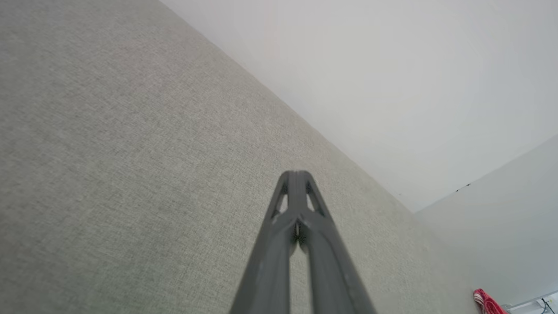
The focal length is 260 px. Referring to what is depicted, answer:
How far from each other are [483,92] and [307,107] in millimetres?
429

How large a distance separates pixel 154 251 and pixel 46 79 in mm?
153

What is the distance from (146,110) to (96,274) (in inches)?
5.31

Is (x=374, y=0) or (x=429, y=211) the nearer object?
(x=374, y=0)

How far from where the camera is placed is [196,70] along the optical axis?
32.3 cm

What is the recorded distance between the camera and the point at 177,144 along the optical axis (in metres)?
0.23

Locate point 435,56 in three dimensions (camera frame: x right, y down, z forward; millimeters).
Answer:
(354, -229, 539)

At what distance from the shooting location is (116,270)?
160 millimetres

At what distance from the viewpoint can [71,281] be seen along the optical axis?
14.6cm

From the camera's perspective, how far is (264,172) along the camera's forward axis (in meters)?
0.28

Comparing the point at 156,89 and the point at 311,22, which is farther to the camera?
the point at 311,22

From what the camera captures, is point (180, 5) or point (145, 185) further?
point (180, 5)

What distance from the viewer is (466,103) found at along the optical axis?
602mm

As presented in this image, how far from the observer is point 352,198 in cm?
37.3

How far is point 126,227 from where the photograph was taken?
17.2 centimetres

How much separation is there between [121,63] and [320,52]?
42.7cm

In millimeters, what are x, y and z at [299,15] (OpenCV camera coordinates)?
(44, -300, 521)

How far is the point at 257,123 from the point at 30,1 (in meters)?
0.25

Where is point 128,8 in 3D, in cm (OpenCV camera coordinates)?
(-19.1, -18.8, 31.8)

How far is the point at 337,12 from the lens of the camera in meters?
0.51

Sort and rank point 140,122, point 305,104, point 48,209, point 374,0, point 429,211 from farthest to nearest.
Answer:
point 429,211
point 305,104
point 374,0
point 140,122
point 48,209

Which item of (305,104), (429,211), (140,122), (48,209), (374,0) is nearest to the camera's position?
(48,209)

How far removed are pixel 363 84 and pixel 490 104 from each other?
1.070 feet
